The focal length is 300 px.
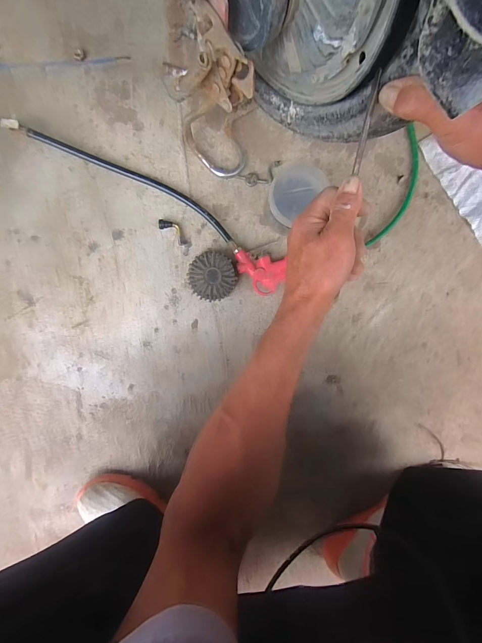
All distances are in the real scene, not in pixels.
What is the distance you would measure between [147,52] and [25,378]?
20.19 inches

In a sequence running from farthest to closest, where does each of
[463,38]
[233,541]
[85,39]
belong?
[85,39] → [233,541] → [463,38]

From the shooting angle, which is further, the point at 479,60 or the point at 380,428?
the point at 380,428

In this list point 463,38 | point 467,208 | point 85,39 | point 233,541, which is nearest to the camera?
point 463,38

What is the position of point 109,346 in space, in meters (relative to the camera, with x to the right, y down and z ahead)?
(-0.201, 0.037, 0.458)

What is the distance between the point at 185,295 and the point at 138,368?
5.35 inches

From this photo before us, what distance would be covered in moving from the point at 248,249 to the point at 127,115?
263mm

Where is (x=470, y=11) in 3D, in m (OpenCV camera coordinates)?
(0.116, -0.156, 0.151)

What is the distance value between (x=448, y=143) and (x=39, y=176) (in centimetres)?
49.4

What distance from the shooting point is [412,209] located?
485mm

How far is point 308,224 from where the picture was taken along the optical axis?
0.957ft

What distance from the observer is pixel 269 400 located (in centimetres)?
28.1

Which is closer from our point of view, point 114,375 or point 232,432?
point 232,432

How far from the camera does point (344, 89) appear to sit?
0.918 ft

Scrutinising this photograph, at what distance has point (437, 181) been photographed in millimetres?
489

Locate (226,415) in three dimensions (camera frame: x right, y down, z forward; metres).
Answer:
(-0.014, 0.088, 0.282)

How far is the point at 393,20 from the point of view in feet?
0.680

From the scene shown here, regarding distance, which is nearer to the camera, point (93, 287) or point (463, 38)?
point (463, 38)

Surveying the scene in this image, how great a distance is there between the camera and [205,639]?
6.93 inches

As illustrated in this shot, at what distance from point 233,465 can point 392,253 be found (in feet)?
1.363

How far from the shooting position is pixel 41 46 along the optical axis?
1.404ft

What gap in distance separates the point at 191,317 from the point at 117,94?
1.119 feet

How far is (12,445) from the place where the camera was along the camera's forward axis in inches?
18.66
